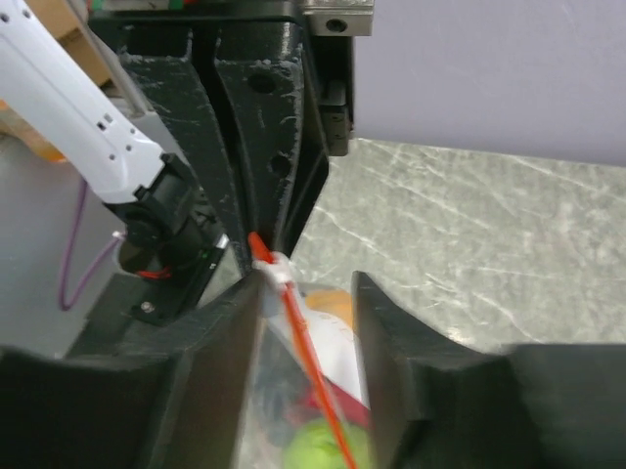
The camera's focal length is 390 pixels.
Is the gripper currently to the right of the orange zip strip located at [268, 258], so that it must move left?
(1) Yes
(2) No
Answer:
1
